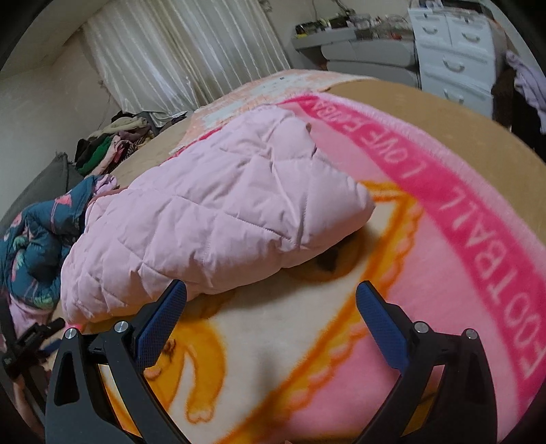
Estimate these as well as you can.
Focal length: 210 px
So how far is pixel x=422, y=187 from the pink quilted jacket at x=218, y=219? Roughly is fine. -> ~0.23 meters
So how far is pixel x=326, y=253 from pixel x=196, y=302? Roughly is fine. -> ~0.16 meters
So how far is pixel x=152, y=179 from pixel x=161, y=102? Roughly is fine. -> ~2.62 meters
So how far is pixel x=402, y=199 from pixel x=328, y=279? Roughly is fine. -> ~0.12 meters
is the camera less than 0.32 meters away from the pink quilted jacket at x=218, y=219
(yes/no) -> yes
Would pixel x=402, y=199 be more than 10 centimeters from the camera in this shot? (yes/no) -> yes
